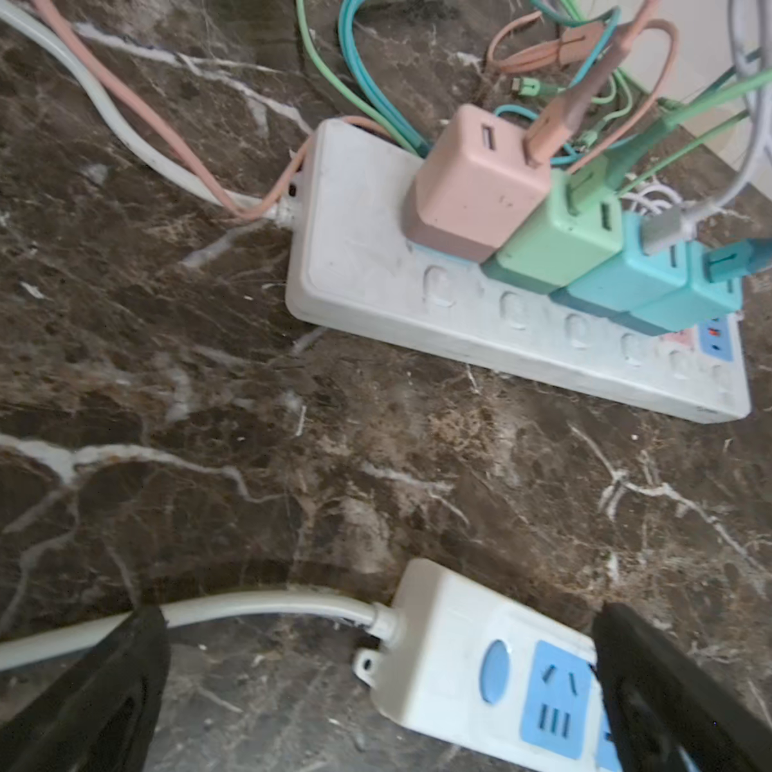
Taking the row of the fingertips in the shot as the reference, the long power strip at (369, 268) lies above it.
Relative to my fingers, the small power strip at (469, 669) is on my right.
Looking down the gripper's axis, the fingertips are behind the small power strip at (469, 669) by 36 mm.
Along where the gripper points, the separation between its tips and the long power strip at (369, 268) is 113 mm.
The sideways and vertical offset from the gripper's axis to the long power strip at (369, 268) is 4 mm to the left and 49 mm up.
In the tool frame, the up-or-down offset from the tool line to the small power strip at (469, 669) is 72 mm down.
